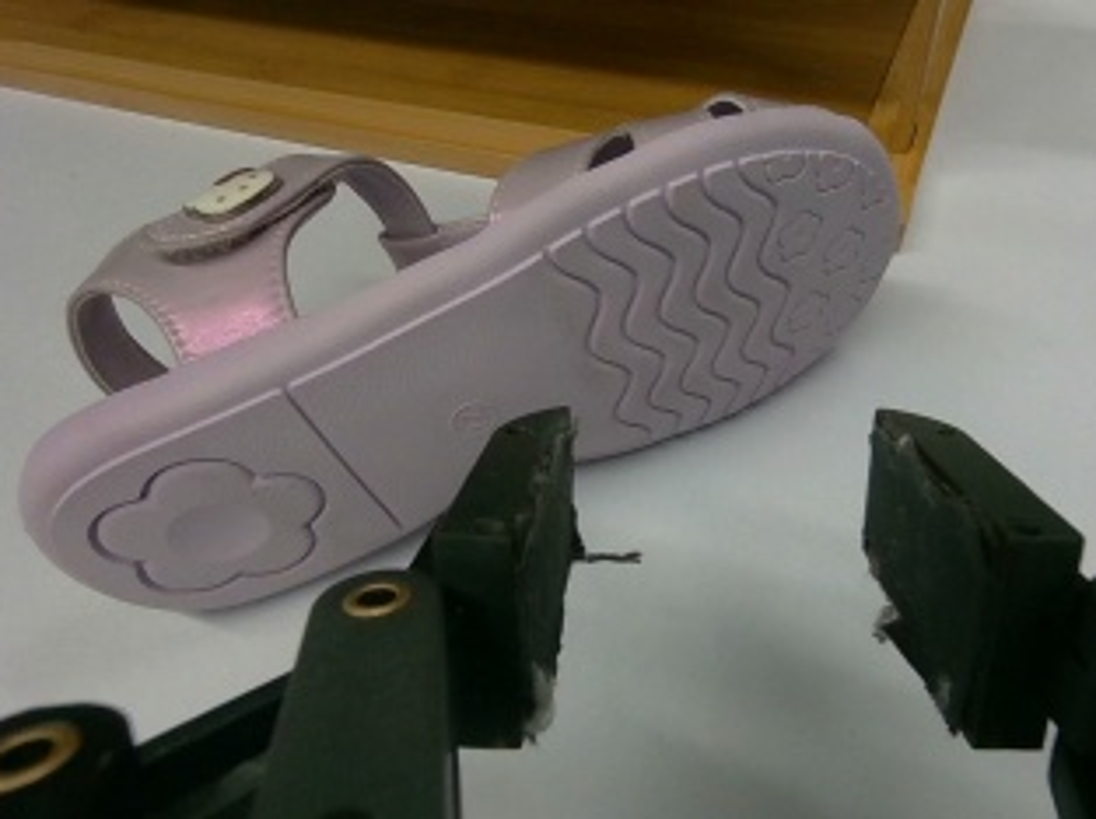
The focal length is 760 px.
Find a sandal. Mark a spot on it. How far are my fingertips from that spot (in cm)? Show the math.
Where the fingertips would meet: pixel (717, 463), depth ≈ 11.2 cm
Sandal: pixel (667, 271), depth ≈ 14.0 cm
Forward = object depth − fingertip depth = 14.0 − 11.2 = 2.8 cm
Right of the fingertips ≈ -0.7 cm
Down from the fingertips ≈ -3.4 cm
Straight-line distance = √(forward² + right² + down²) = √(2.8² + (-0.7)² + (-3.4)²) = 4.5 cm
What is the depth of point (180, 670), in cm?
15.2
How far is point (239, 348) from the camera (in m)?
0.13
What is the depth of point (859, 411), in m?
0.18
